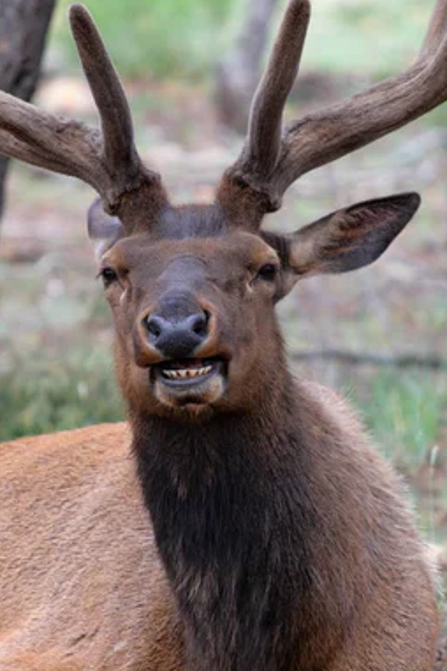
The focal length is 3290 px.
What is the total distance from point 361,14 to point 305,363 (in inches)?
880

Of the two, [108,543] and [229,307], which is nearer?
[229,307]

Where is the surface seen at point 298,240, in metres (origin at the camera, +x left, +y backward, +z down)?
(-0.25, -10.90, -0.31)

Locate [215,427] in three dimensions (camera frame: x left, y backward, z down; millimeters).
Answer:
(24, -9835, 274)

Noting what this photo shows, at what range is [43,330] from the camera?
2314cm

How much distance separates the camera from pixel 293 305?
75.9 ft

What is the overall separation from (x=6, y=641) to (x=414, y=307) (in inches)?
468

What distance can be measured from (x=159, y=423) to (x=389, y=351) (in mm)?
10517

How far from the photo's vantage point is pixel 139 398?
9927 mm

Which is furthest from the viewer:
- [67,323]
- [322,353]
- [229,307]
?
[67,323]

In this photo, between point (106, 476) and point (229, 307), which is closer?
point (229, 307)

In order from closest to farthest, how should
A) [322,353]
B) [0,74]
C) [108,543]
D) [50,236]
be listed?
[108,543]
[0,74]
[322,353]
[50,236]

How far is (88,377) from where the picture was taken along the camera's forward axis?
1804 centimetres

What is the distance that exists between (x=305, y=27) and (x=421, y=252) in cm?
1613

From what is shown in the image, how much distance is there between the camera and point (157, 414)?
9865mm

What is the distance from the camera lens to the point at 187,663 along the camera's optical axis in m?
10.2

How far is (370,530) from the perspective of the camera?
35.4 ft

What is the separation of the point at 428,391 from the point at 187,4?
18.6m

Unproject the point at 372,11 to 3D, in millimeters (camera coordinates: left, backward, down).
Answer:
(-1883, -41667, -4100)

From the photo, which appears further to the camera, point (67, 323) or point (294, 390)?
point (67, 323)

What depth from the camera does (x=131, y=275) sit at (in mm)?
9998

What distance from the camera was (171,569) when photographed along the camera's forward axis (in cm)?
1031

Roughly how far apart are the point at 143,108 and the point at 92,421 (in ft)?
57.0
